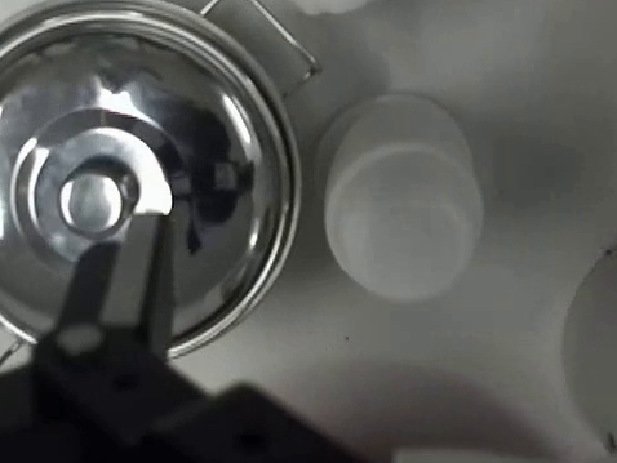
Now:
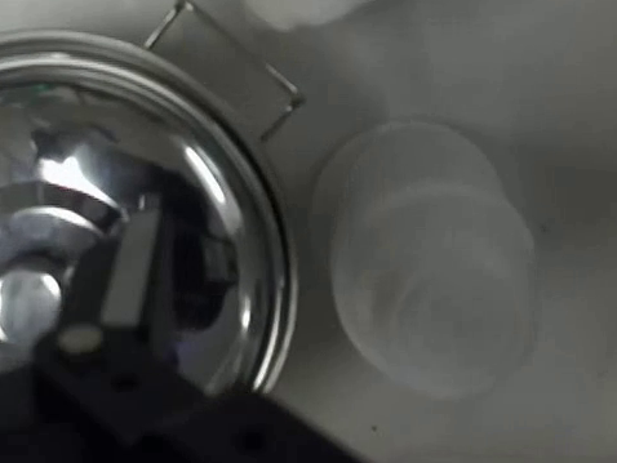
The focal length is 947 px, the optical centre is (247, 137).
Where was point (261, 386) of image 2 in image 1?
[262, 286]
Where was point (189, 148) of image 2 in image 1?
[226, 97]
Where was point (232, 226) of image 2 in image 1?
[253, 159]
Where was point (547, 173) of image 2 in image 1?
[511, 149]
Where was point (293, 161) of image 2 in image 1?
[307, 116]
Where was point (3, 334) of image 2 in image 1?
[72, 220]
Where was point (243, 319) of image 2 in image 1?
[252, 237]
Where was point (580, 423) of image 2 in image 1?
[513, 353]
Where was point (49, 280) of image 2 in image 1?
[110, 184]
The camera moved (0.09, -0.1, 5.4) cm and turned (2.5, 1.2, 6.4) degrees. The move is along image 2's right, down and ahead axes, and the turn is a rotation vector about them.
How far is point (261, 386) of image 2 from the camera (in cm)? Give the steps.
In image 1: (262, 286)
Lens distortion: small
With the camera's turn undone = (262, 286) rotated by (-2.5, -1.2, -6.4) degrees = (261, 327)
Disparity in y = 327 - 386 = -59 px
Pixels from centre = 327 - 137 = 190 px
Depth = (focal length · move down - pixels from centre · move ahead) / disparity = (947 · (-0.1) - 190 · 5.4) / (-59) = (-94.7 - 1026) / (-59) = -1120.7 / (-59) = 19.0 cm
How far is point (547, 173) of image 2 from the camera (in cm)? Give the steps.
In image 1: (511, 149)
Lens distortion: small
With the camera's turn undone = (511, 149) rotated by (-2.5, -1.2, -6.4) degrees = (492, 162)
Disparity in x = 492 - 547 = -55 px
Pixels from centre = 492 - 247 = 245 px
Depth = (focal length · move right - pixels from centre · move ahead) / disparity = (947 · 0.09 - 245 · 5.4) / (-55) = (85.23 - 1323) / (-55) = -1237.77 / (-55) = 22.5 cm
